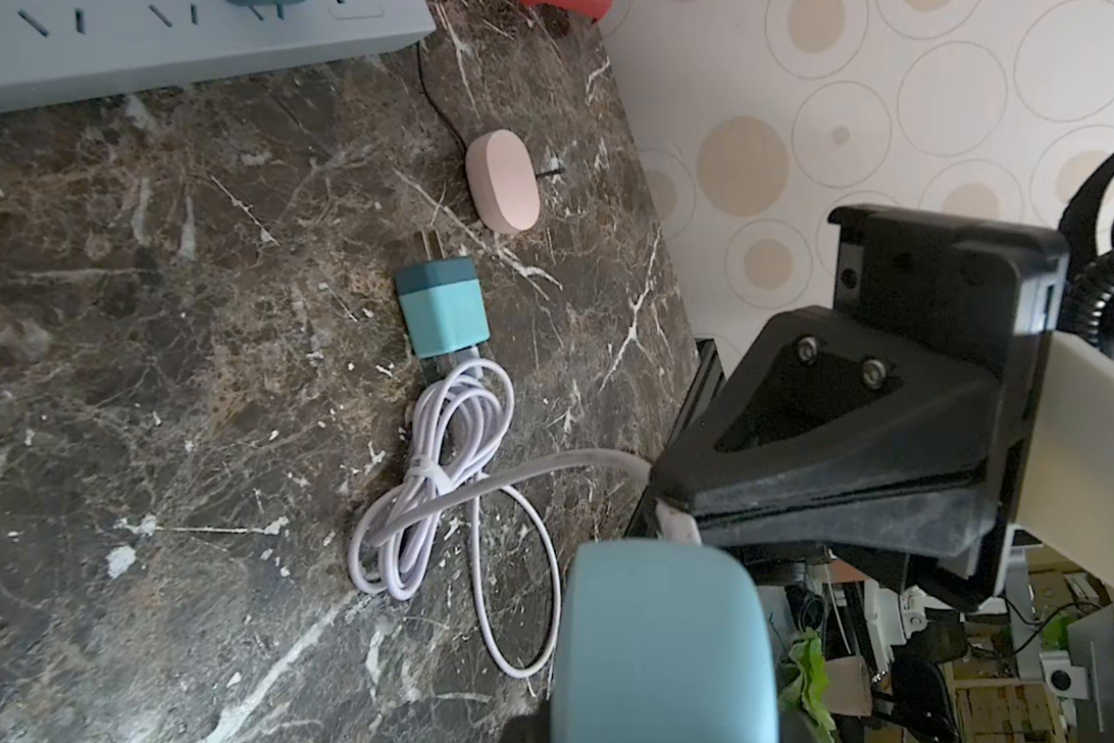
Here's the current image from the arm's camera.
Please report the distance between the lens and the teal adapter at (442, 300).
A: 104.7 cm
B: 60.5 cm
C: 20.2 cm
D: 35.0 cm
D
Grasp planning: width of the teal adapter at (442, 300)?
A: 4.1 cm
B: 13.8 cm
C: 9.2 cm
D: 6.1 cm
A
